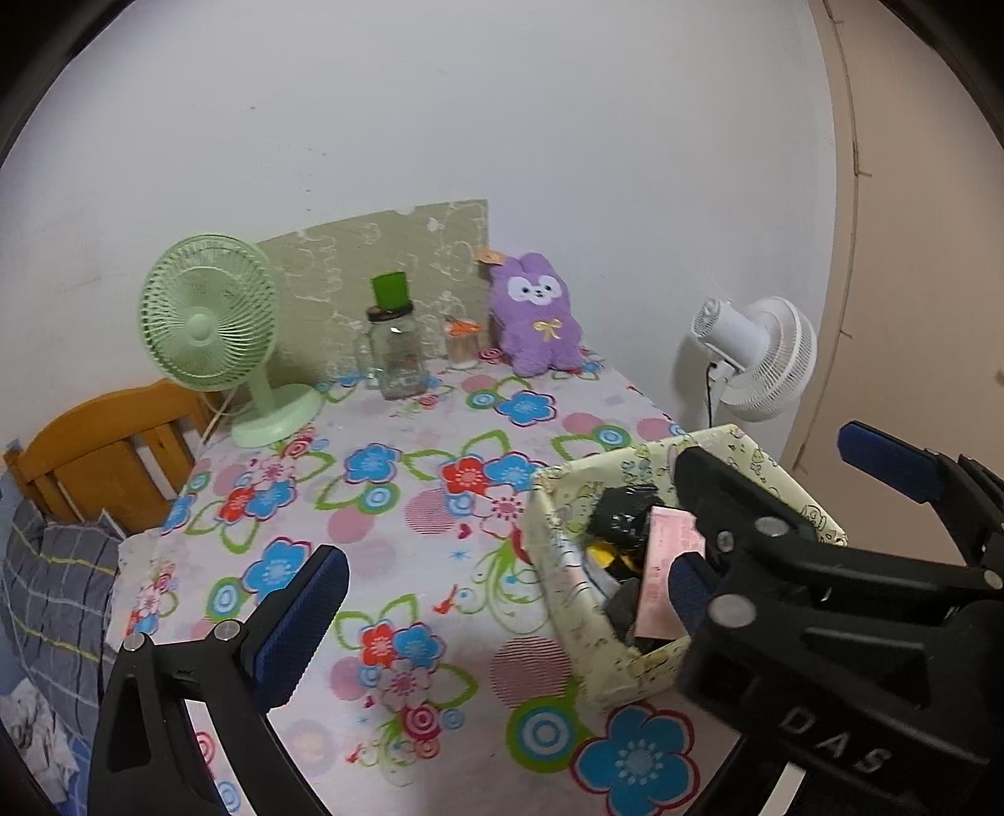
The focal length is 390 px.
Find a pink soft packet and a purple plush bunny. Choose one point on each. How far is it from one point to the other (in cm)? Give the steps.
Pink soft packet: at (674, 533), depth ≈ 23.7 cm
Purple plush bunny: at (528, 301), depth ≈ 58.6 cm
Offset across the image ≈ 29.2 cm
Depth offset = 58.6 - 23.7 = 34.9 cm
Straight-line distance = √(offset across the image² + depth offset²) = √(29.2² + 34.9²) = 45.5 cm
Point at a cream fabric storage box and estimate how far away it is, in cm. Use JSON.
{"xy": [615, 673], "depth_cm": 15.4}
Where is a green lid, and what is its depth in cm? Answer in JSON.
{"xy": [392, 284], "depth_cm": 49.3}
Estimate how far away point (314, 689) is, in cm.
22.2
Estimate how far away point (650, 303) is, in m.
0.762
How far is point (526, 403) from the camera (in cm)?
54.1
